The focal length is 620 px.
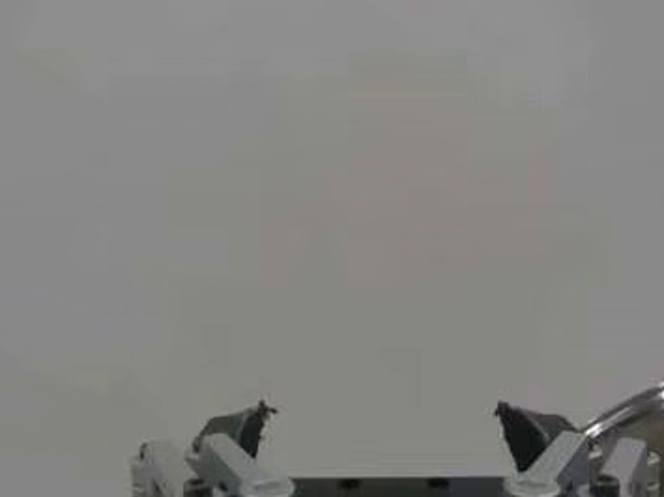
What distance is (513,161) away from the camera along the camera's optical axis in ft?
2.081

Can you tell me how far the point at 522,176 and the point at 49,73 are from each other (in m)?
0.469

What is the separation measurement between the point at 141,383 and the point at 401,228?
29.0 centimetres

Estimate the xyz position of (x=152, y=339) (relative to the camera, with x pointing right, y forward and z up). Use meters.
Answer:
(-0.168, 0.580, -0.085)

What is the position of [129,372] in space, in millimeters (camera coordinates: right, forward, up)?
(-188, 575, -116)

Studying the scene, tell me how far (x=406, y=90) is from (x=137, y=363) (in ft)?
1.228

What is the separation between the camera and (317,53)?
0.618 metres

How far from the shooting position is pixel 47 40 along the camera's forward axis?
582 mm

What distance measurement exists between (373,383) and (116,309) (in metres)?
0.254

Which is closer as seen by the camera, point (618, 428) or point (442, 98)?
point (618, 428)

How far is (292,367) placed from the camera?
0.592 m

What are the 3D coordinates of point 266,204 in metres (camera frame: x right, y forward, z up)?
(-0.063, 0.600, 0.042)

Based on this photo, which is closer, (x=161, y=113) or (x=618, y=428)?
(x=618, y=428)

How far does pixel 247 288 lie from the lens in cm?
59.2

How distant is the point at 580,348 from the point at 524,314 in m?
0.069

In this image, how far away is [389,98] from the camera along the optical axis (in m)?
0.624

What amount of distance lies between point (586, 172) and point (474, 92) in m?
0.145

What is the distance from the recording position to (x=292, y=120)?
23.99 inches

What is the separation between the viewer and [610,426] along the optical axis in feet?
1.567

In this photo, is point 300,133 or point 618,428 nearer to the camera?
point 618,428

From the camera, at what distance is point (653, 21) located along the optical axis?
66.6cm
